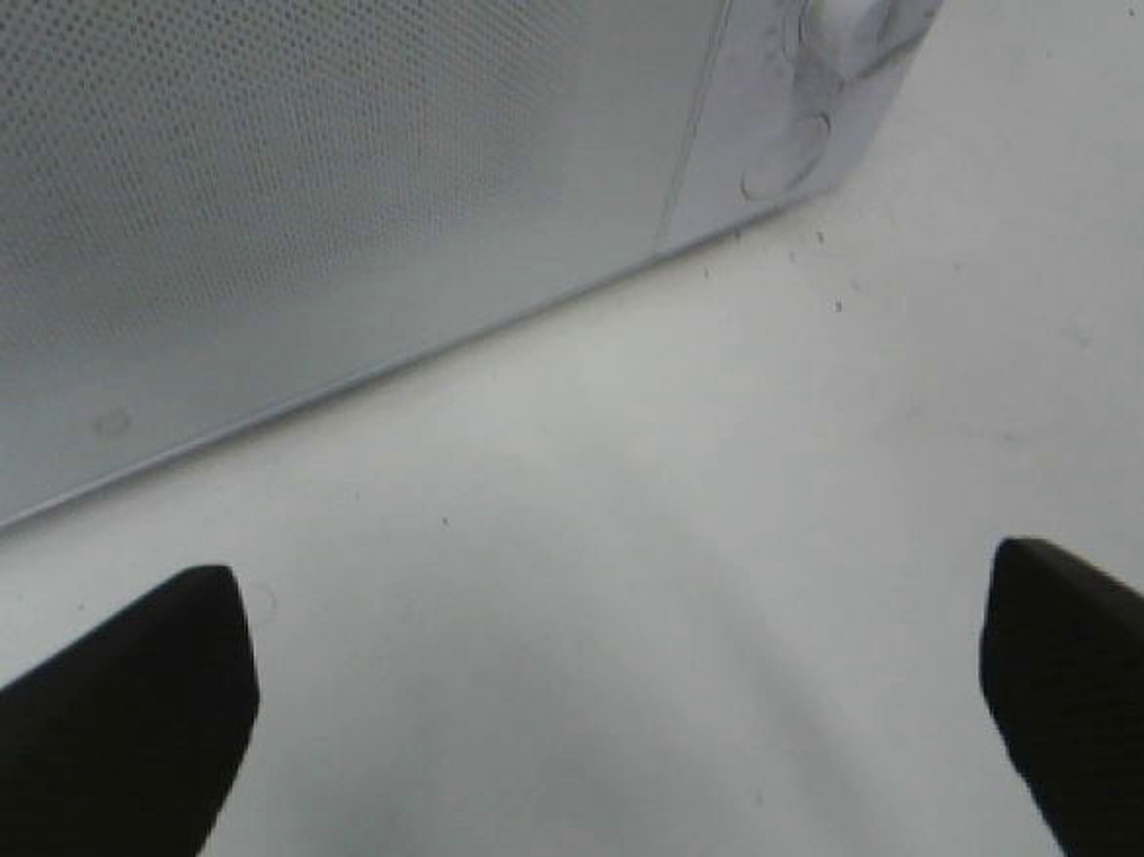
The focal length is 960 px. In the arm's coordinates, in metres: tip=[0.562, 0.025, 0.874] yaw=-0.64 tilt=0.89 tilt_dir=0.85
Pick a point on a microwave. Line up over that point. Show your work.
Microwave: at (270, 200)
Going straight down, the gripper lands at: (547, 827)
Offset right in the picture ≈ -0.071 m
Offset up in the picture ≈ 0.114 m
Picture right, in the arm's axes = (cos(yaw), sin(yaw)) = (cos(-0.64), sin(-0.64)) = (0.802, -0.597)
Picture up, in the arm's axes = (-sin(yaw), cos(yaw)) = (0.597, 0.802)
Move = offset right * picture right + offset up * picture up = -0.071 * (0.802, -0.597) + 0.114 * (0.597, 0.802) = (0.011, 0.134) m
Target = tip + move = (0.562, 0.025) + (0.011, 0.134) = (0.573, 0.159) m
Length of the move = sqrt(0.011^2 + 0.134^2) = 0.134 m
Lined up to begin with (within 0.02 m)? 0.134 >= 0.02, so no
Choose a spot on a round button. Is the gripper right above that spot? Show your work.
Round button: at (791, 157)
Going straight down, the gripper lands at: (547, 827)
Offset right in the picture ≈ 0.070 m
Offset up in the picture ≈ 0.207 m
Picture right, in the arm's axes = (cos(yaw), sin(yaw)) = (cos(-0.64), sin(-0.64)) = (0.802, -0.597)
Picture up, in the arm's axes = (-sin(yaw), cos(yaw)) = (0.597, 0.802)
Move = offset right * picture right + offset up * picture up = 0.070 * (0.802, -0.597) + 0.207 * (0.597, 0.802) = (0.180, 0.124) m
Target = tip + move = (0.562, 0.025) + (0.180, 0.124) = (0.742, 0.149) m
Length of the move = sqrt(0.180^2 + 0.124^2) = 0.219 m
Lined up (within 0.02 m)? 0.219 >= 0.02, so no
